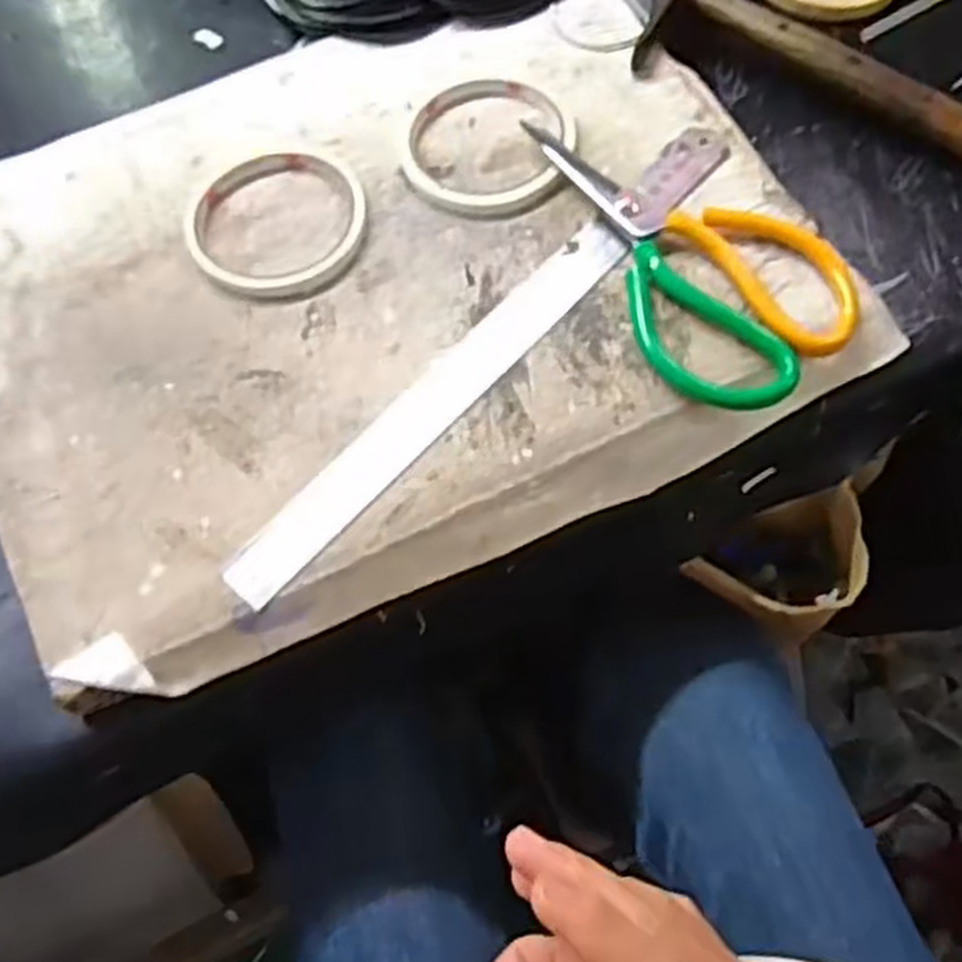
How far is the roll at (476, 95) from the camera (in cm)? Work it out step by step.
Opposite edges: (403, 144), (573, 144)
Physical size ≈ 8.7 cm
Size in the image = 573 − 403 = 170 px
Focal length ≈ 960 px
Depth = focal length × physical size ÷ size in the image = 960 × 8.7 ÷ 170 = 49.1 cm
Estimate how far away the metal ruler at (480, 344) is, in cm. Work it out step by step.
Opposite edges: (234, 599), (713, 132)
Physical size ≈ 31.1 cm
Size in the image = √((713 − 234)² + (599 − 132)²) = 669 px
Depth = focal length × physical size ÷ size in the image = 960 × 31.1 ÷ 669 = 44.6 cm
